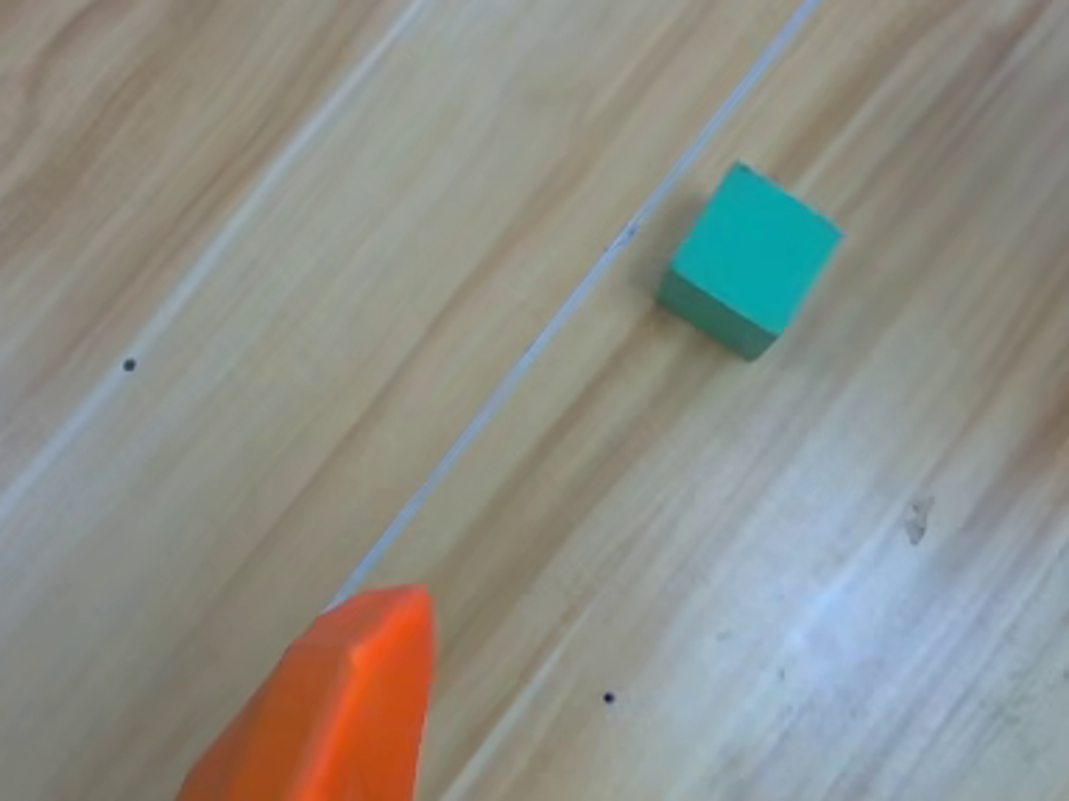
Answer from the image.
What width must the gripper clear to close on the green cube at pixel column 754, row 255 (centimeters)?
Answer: roughly 3.9 cm
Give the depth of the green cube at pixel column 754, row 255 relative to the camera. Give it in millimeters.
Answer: roughly 333 mm
